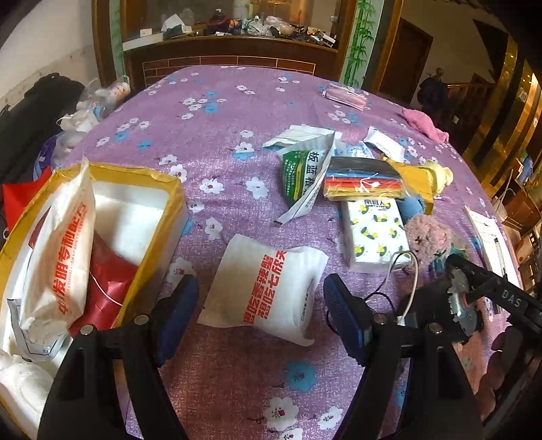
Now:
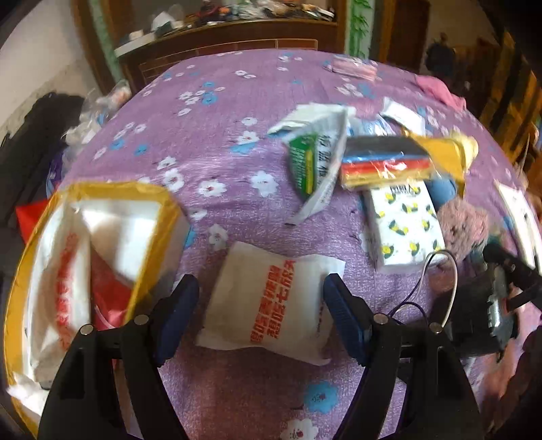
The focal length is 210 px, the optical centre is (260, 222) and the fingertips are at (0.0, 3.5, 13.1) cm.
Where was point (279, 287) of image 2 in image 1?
[271, 274]
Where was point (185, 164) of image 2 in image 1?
[189, 162]
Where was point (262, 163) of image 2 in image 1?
[257, 171]
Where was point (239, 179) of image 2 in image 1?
[236, 182]
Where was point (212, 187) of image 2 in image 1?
[211, 185]
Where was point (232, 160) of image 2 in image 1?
[232, 165]
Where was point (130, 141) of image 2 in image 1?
[134, 135]
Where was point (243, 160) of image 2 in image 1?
[241, 165]
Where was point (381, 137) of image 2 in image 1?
[362, 159]
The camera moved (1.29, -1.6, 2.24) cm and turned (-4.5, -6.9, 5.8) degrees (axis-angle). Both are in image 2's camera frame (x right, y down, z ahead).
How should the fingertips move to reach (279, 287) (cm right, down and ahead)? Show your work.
In image 1: (271, 274)
Lens distortion: small
Without the rotation = (271, 274) rotated by (4.5, 6.9, -5.8) degrees = (301, 255)
Shift in y = 255 - 287 = -32 px
Pixels from centre = 255 - 222 = 33 px
Depth = (focal length * move down - pixels from centre * move ahead) / shift = (210 * (-1.6) - 33 * 2.24) / (-32) = (-336 - 73.92) / (-32) = -409.92 / (-32) = 12.8 cm
Right of the camera = (x - centre x) * depth / focal length = (279 - 260) * 12.8 / 210 = 1.2 cm
Down from the camera = (y - centre y) * depth / focal length = (287 - 222) * 12.8 / 210 = 4.0 cm
From the fingertips = (right, down, depth) - fingertips = (1.2, 4.0, 12.8) - (0.0, 3.5, 13.1) = (1.2, 0.5, -0.3) cm
Between the fingers? yes
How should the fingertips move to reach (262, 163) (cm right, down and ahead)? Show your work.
In image 1: (257, 171)
Lens distortion: small
Without the rotation = (257, 171) rotated by (4.5, 6.9, -5.8) degrees = (276, 152)
Shift in x = 276 - 262 = 14 px
Pixels from centre = 276 - 260 = 16 px
Depth = (focal length * move right - pixels from centre * move ahead) / shift = (210 * 1.29 - 16 * 2.24) / 14 = (270.9 - 35.84) / 14 = 235.06 / 14 = 16.8 cm
Right of the camera = (x - centre x) * depth / focal length = (262 - 260) * 16.8 / 210 = 0.2 cm
Down from the camera = (y - centre y) * depth / focal length = (163 - 222) * 16.8 / 210 = -4.7 cm
From the fingertips = (right, down, depth) - fingertips = (0.2, -4.7, 16.8) - (0.0, 3.5, 13.1) = (0.2, -8.2, 3.7) cm
Between the fingers? no
